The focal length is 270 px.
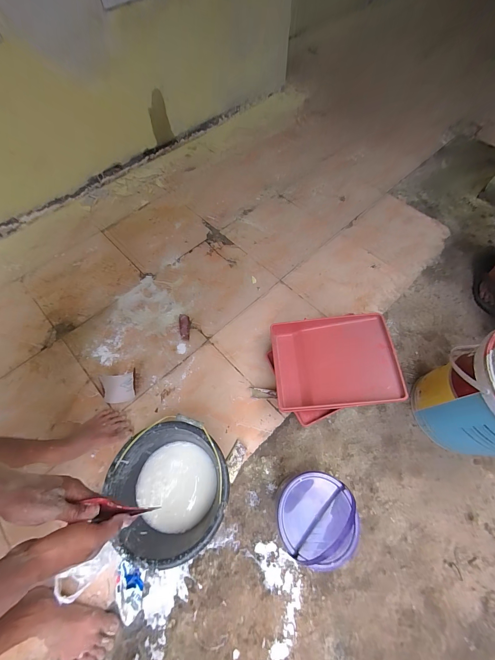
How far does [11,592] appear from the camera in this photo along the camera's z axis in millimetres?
295

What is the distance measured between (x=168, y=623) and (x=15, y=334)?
1.095 m

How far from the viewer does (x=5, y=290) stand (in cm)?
117.6

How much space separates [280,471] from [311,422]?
0.176m

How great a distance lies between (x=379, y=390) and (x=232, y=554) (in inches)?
24.05

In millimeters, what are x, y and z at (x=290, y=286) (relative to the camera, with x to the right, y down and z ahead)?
(183, -185, 1123)

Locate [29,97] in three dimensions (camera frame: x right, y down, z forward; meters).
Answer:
(-0.867, -0.923, 1.058)

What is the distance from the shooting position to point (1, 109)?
1.036 meters

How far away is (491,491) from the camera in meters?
0.794

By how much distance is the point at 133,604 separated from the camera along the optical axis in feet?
2.148

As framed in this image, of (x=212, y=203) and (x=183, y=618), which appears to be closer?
(x=183, y=618)

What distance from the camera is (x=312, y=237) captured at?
1.241 m

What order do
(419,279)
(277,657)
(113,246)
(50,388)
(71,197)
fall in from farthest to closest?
(71,197)
(113,246)
(419,279)
(50,388)
(277,657)

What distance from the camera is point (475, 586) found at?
0.706 m

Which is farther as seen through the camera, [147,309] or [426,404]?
[147,309]

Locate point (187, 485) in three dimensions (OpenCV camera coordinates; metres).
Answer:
(-0.169, 0.440, 0.757)

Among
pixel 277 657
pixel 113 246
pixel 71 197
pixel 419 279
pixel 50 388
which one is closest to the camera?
pixel 277 657

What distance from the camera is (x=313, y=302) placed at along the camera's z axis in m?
1.095

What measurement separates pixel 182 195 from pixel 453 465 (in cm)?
160.0

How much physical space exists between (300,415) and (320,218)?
933 millimetres

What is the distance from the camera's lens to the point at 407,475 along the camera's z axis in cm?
81.1

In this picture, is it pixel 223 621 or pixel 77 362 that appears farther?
pixel 77 362

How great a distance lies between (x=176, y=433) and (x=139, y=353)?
38.6 cm
